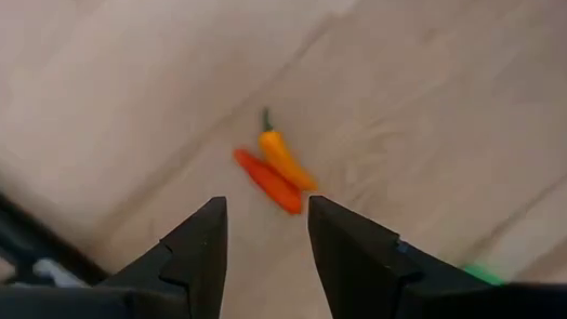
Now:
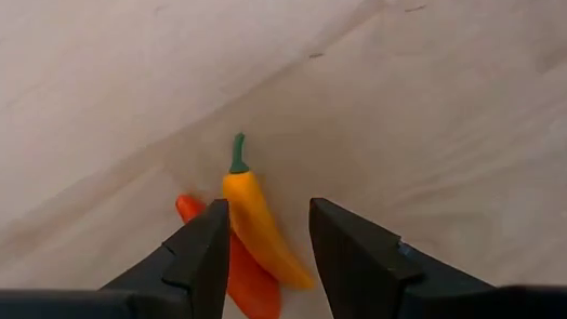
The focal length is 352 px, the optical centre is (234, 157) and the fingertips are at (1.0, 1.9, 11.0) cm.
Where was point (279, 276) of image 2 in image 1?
[299, 185]
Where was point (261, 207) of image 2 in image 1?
[284, 150]
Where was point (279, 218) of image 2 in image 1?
[295, 153]
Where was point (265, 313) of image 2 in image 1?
[292, 205]
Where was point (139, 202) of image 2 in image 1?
[210, 159]
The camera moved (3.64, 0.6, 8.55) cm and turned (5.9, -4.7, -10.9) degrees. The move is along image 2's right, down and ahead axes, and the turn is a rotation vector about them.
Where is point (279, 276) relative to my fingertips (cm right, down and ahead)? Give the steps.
Same point in image 1: (299, 185)
Lens distortion: small
Without the rotation = (299, 185) rotated by (-5.9, 4.7, 10.9) degrees = (320, 238)
Shift in x = 320 - 279 = 41 px
Pixels from centre = 320 - 234 = 86 px
Depth = (focal length * move right - pixels from centre * move ahead) / shift = (352 * 3.64 - 86 * 8.55) / 41 = (1281.28 - 735.3) / 41 = 545.98 / 41 = 13.3 cm
Right of the camera = (x - centre x) * depth / focal length = (279 - 234) * 13.3 / 352 = 1.7 cm
Down from the camera = (y - centre y) * depth / focal length = (276 - 157) * 13.3 / 352 = 4.5 cm
From the fingertips = (right, down, depth) - fingertips = (1.7, 4.5, 13.3) - (1.0, 1.9, 11.0) = (0.7, 2.6, 2.3) cm
Would closing now pinch that exact spot? no
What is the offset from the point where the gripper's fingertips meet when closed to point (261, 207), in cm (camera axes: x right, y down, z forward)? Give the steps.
Same point in image 1: (284, 150)
Lens distortion: small
Without the rotation = (284, 150) rotated by (-5.9, 4.7, 10.9) degrees = (311, 199)
Shift in x = 311 - 261 = 50 px
Pixels from centre = 311 - 234 = 77 px
Depth = (focal length * move right - pixels from centre * move ahead) / shift = (352 * 3.64 - 77 * 8.55) / 50 = (1281.28 - 658.35) / 50 = 622.93 / 50 = 12.5 cm
Right of the camera = (x - centre x) * depth / focal length = (261 - 234) * 12.5 / 352 = 1.0 cm
Down from the camera = (y - centre y) * depth / focal length = (207 - 157) * 12.5 / 352 = 1.8 cm
From the fingertips = (right, down, depth) - fingertips = (1.0, 1.8, 12.5) - (1.0, 1.9, 11.0) = (0.0, -0.1, 1.5) cm
Would closing now pinch that exact spot? maybe
